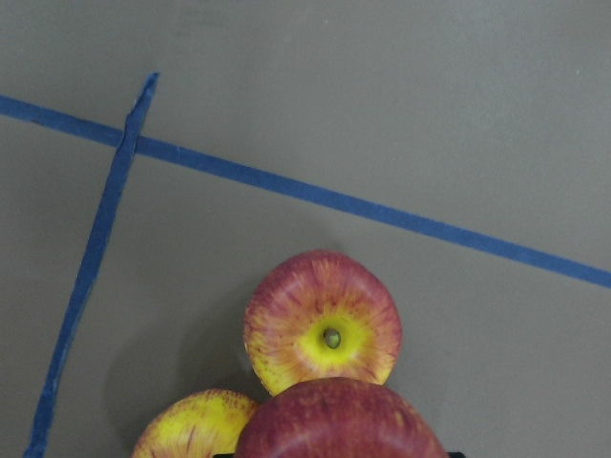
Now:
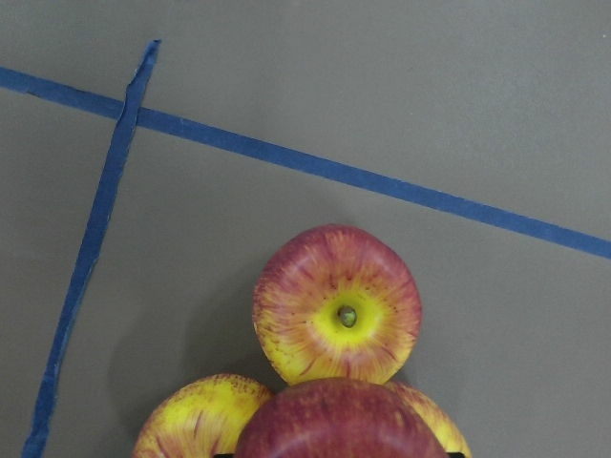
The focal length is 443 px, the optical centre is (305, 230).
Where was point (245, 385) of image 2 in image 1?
[236, 400]
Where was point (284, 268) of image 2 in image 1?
[273, 293]
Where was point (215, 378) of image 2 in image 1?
[207, 393]
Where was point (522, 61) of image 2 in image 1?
[500, 94]
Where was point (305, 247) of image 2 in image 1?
[293, 274]
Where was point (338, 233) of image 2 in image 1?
[324, 261]
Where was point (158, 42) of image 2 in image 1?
[157, 75]
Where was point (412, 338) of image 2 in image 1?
[392, 358]
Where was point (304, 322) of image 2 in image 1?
[291, 344]
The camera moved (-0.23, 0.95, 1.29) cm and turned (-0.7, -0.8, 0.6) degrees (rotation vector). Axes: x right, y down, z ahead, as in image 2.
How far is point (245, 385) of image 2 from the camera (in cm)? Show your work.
Same point in image 1: (236, 400)
Lens distortion: small
Without the rotation = (236, 400) rotated by (0.7, 0.8, -0.6) degrees = (244, 394)
Parallax in y = 394 - 385 = 9 px, too small to triangulate
Depth ~ 19.7 cm
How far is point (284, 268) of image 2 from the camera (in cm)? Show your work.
Same point in image 1: (273, 293)
Lens distortion: small
Without the rotation = (273, 293) rotated by (0.7, 0.8, -0.6) degrees = (280, 288)
Parallax in y = 288 - 268 = 20 px
Pixels from centre = 288 - 230 = 58 px
Depth = (focal length * move down - pixels from centre * move ahead) / parallax = (443 * 0.95 - 58 * 1.29) / 20 = (420.85 - 74.82) / 20 = 346.03 / 20 = 17.3 cm
